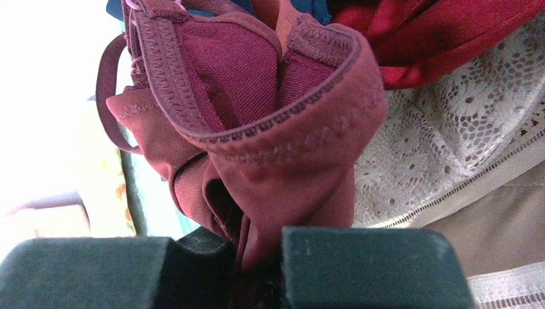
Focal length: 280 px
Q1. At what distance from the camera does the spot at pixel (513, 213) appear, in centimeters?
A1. 13.1

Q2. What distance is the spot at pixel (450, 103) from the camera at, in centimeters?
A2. 10.9

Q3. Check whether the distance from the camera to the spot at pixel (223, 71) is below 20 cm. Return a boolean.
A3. True

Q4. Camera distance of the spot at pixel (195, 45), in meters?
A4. 0.084

